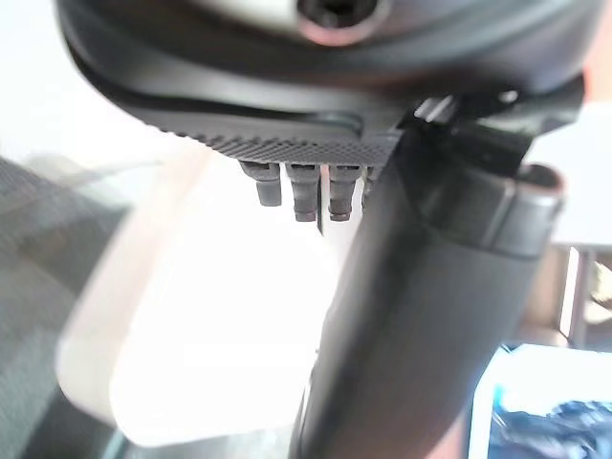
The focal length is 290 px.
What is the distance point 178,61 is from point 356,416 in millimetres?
90

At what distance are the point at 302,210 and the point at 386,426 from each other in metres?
0.10

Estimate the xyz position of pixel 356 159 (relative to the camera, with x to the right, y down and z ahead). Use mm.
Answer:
(11, -24, 87)

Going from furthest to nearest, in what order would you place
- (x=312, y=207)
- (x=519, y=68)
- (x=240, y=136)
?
(x=312, y=207)
(x=240, y=136)
(x=519, y=68)

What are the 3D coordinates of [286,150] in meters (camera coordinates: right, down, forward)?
(-0.009, -0.025, 0.082)

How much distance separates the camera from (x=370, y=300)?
0.233 ft

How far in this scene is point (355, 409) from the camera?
0.08 m

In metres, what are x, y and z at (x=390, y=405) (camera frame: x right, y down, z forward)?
(0.018, 0.042, 0.074)

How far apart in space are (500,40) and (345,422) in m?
0.09

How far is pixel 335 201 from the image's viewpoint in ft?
0.55

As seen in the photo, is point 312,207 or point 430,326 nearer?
point 430,326

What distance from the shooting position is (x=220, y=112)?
61 mm

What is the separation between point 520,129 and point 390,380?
6.1 cm

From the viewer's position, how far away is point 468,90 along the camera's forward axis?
5.3 centimetres

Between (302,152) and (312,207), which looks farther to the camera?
(312,207)

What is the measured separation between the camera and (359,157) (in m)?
0.09

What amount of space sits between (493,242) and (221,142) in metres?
0.07

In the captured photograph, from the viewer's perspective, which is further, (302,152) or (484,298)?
(302,152)

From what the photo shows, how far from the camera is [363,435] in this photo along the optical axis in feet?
0.26

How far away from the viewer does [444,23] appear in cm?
4.2

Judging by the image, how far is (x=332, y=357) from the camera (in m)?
0.08

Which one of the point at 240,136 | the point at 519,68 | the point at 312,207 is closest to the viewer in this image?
the point at 519,68
